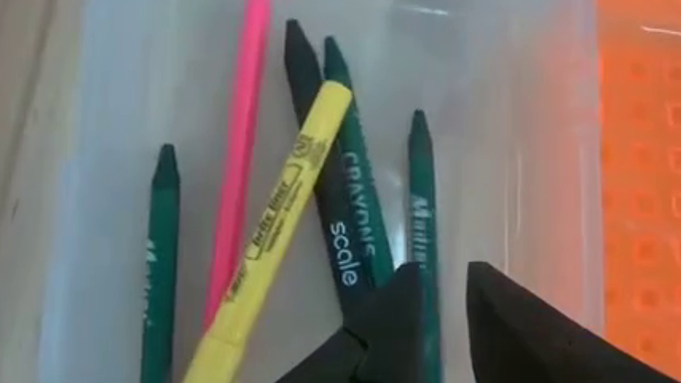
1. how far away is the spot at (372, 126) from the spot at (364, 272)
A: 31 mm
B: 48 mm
B: 48 mm
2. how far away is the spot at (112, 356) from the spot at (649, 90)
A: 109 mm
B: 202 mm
B: 202 mm
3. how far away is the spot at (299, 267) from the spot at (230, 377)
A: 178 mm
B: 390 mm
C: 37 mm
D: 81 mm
C: 37 mm
